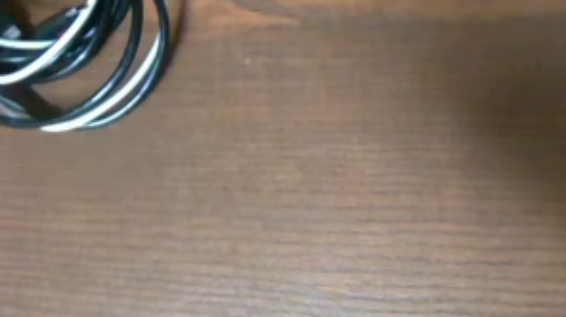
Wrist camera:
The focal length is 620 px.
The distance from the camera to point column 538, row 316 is 236 mm.
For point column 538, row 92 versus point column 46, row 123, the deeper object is point column 46, row 123.
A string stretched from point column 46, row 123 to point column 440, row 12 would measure 186 mm.
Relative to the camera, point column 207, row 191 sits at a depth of 284 mm.
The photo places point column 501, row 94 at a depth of 257 mm.
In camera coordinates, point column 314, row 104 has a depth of 279 mm.
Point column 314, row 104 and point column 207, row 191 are 61 mm apart.
